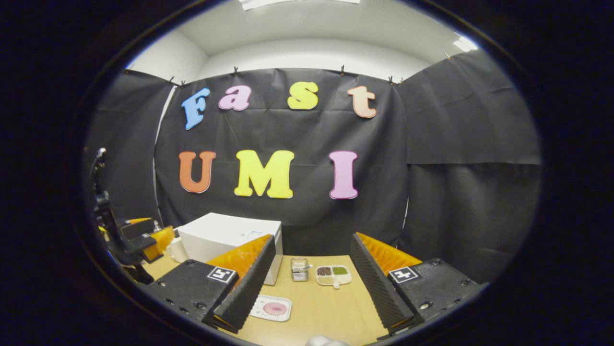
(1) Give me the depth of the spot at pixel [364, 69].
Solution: 88.5 cm
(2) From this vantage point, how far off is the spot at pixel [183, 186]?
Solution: 84.3 cm
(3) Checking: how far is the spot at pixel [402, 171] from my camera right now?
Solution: 87.2 cm
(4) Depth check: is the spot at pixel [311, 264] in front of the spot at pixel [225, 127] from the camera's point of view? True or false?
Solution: true
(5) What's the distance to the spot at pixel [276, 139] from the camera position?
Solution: 90.3 cm
